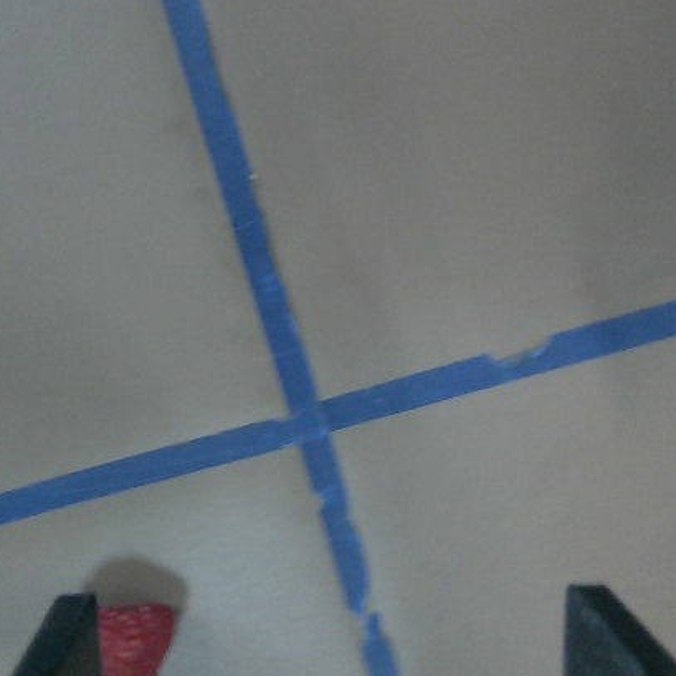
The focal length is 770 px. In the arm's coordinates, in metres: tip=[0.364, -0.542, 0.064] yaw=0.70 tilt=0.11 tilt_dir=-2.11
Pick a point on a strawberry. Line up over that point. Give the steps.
Strawberry: pixel (136, 633)
Spot straight below the gripper: (336, 492)
Gap right in the image ≈ -0.059 m
Gap up in the image ≈ -0.041 m
Image right, in the arm's axes = (cos(yaw), sin(yaw)) = (cos(0.70), sin(0.70)) = (0.765, 0.644)
Image up, in the arm's axes = (-sin(yaw), cos(yaw)) = (-0.644, 0.765)
Move = gap right * image right + gap up * image up = -0.059 * (0.765, 0.644) + (-0.041) * (-0.644, 0.765) = (-0.019, -0.069) m
Goal = tip + move = (0.364, -0.542) + (-0.019, -0.069) = (0.345, -0.611) m
Length of the move = sqrt((-0.019)^2 + (-0.069)^2) = 0.072 m
Lined up before the move (within 0.02 m)? 0.072 >= 0.02, so no
